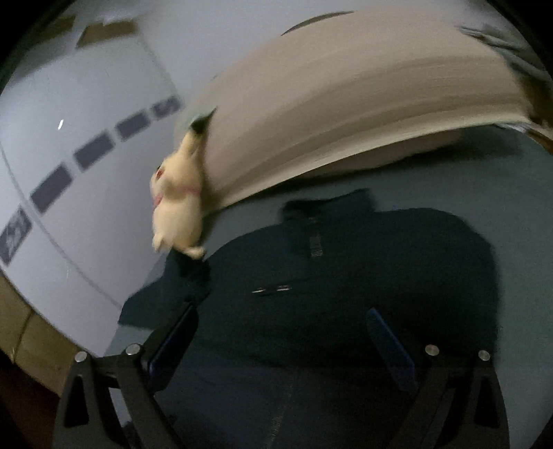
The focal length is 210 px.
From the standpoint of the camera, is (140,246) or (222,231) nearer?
(222,231)

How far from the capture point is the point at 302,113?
40.7 cm

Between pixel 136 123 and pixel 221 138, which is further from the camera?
pixel 136 123

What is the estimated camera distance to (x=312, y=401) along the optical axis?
165 mm

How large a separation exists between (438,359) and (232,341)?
0.25 m

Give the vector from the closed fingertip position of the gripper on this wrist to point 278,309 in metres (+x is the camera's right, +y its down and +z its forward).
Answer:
(-0.005, 0.052, 0.138)

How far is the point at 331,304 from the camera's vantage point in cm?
23.9

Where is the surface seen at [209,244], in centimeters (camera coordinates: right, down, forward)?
(-18.7, 0.8, 52.7)

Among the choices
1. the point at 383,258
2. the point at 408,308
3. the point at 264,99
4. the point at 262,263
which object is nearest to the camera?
the point at 408,308

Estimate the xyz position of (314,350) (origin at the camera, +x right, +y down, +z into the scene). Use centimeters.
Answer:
(3.6, 11.8, 20.6)

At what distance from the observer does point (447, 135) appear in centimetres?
35.6

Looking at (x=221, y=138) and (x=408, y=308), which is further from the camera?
(x=221, y=138)

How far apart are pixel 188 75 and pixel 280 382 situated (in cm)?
189.8

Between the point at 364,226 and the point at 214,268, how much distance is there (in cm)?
27.6

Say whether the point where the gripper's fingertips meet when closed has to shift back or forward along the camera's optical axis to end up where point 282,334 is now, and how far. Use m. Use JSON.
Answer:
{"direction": "forward", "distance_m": 0.108}

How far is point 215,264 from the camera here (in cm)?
40.1

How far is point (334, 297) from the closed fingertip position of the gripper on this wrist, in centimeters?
13.4

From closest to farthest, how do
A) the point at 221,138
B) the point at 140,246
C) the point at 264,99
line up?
1. the point at 264,99
2. the point at 221,138
3. the point at 140,246

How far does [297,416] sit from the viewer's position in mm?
158

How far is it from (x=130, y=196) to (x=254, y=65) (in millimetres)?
1155

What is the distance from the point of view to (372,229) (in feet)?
0.94

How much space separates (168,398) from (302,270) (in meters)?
0.29

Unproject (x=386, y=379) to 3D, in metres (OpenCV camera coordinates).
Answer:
(0.098, 0.129, 0.150)

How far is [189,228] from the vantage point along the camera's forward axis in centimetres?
54.2

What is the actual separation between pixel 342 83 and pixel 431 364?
466 millimetres

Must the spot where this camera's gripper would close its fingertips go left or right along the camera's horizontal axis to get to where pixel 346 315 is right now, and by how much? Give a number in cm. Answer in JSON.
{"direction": "right", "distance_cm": 7.1}

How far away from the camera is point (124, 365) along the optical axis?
5.4cm
